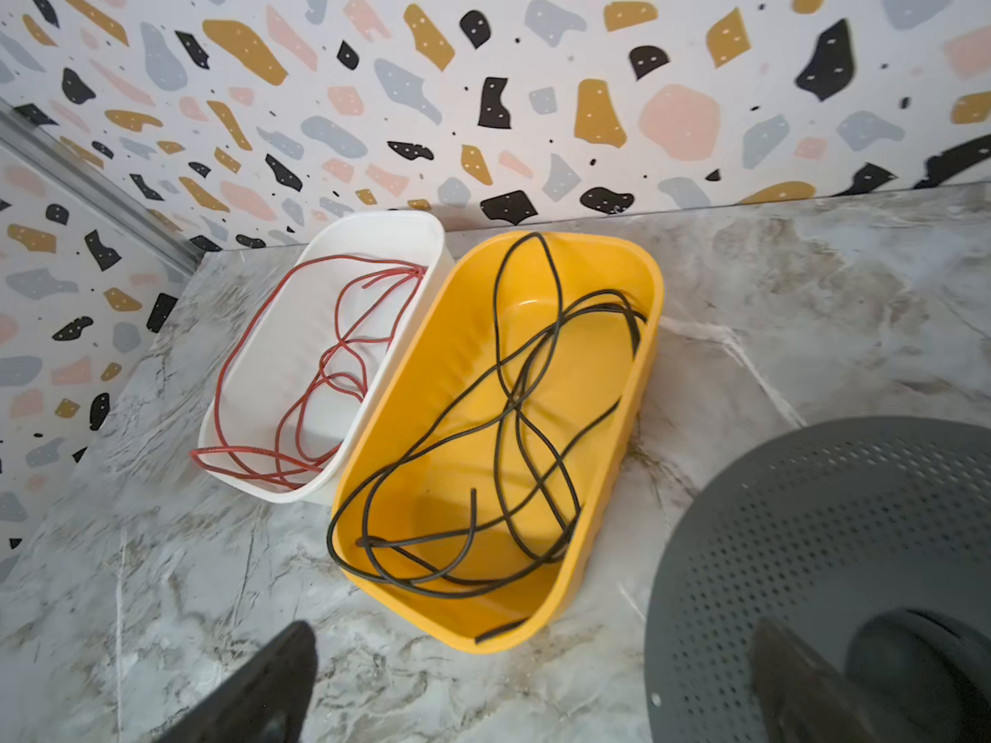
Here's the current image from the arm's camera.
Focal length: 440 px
Tell me which is closer to the gripper: the yellow plastic tub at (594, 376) or the grey perforated spool. Answer in a sentence. Answer: It's the grey perforated spool.
